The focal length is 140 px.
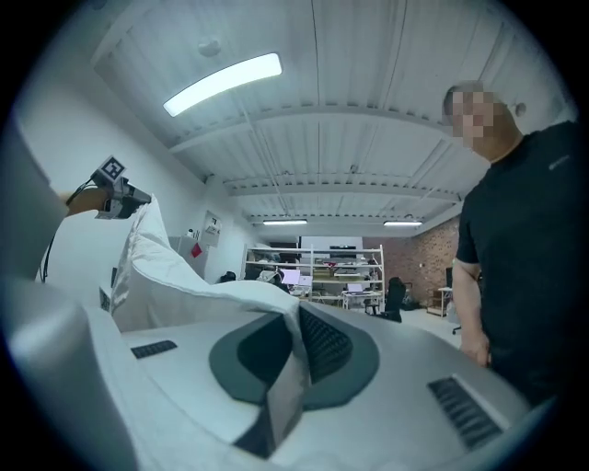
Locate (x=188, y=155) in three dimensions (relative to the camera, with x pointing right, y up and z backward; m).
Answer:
(-1.838, 1.337, -1.771)

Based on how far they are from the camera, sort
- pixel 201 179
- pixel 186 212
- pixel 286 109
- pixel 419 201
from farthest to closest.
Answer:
pixel 419 201
pixel 201 179
pixel 186 212
pixel 286 109

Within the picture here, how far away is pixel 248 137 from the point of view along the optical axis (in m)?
1.606

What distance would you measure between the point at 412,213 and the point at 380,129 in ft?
10.261

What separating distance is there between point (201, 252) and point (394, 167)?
3.246 m

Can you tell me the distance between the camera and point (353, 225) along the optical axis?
4172 mm

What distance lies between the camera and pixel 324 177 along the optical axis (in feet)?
7.790

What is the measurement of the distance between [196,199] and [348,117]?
256.3cm

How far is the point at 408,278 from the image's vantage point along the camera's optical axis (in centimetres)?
399.7

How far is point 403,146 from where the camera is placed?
4.835ft

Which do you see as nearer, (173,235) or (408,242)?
(173,235)

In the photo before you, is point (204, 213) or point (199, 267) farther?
point (204, 213)

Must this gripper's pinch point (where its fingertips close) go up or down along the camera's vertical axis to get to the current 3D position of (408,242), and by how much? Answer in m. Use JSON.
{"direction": "down", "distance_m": 0.244}

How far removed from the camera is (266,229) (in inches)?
177.93

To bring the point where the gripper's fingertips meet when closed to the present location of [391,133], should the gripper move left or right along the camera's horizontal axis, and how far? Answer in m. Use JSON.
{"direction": "right", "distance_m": 1.225}

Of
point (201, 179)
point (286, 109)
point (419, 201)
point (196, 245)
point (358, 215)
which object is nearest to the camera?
point (286, 109)

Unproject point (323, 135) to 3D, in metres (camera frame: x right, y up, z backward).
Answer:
(0.340, 1.283, -1.553)

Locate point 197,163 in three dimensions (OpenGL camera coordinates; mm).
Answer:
(-1789, 1272, -1990)

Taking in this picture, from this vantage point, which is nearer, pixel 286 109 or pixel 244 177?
pixel 286 109

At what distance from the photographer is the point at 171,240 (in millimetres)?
1355

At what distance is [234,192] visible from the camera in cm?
277.3

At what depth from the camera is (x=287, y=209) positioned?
3695 mm

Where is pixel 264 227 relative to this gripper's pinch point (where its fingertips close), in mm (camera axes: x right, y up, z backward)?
(-1086, 271, -4417)

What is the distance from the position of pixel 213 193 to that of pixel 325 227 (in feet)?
10.536

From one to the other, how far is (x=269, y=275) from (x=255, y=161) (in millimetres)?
1856

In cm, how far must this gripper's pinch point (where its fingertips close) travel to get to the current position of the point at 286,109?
179.0

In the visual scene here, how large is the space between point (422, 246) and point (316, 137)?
445.7 cm
